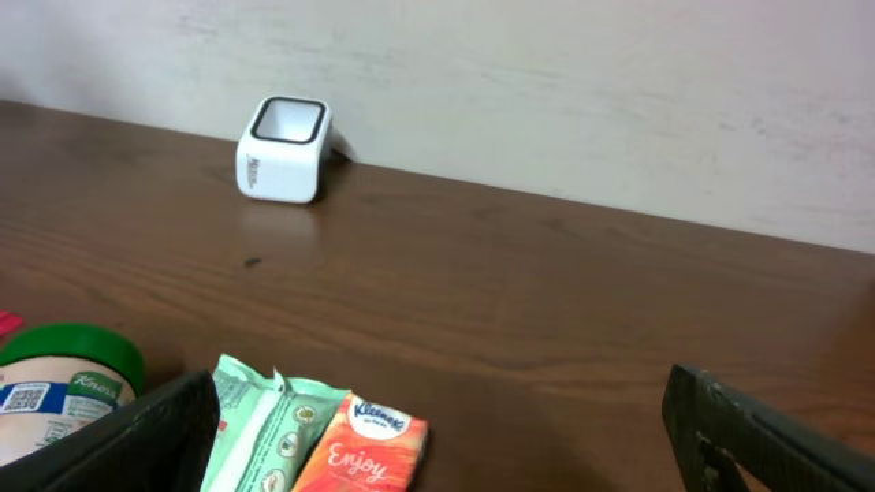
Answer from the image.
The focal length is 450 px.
Is the list [the jar at (71, 364), the green pack at (278, 409)] already sorted by image x from smallest to largest, with x growing rightward?

yes

A bar sliding in from the left side of the image would reach which one last, the jar at (71, 364) or the green pack at (278, 409)?

the green pack

